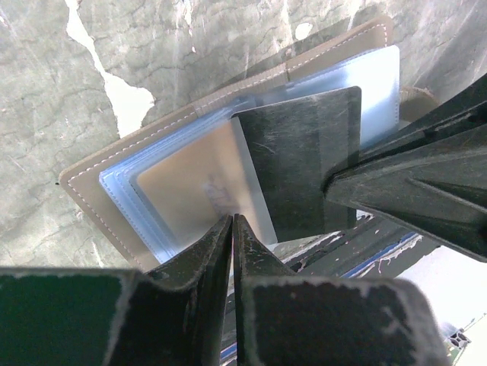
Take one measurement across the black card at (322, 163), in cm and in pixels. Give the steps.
Actual size ≈ 4.8 cm
Opposite edges: (258, 177), (357, 156)
Size in pixels = √((357 - 258)² + (177 - 156)²) = 101 px
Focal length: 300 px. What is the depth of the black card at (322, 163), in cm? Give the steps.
Distance from the camera = focal length × actual size / size in pixels = 300 × 4.8 / 101 = 14.3 cm
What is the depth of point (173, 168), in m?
0.12
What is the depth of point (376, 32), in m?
0.14
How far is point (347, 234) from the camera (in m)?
0.23
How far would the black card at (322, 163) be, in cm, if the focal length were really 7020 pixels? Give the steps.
Distance from the camera = focal length × actual size / size in pixels = 7020 × 4.8 / 101 = 333.6 cm
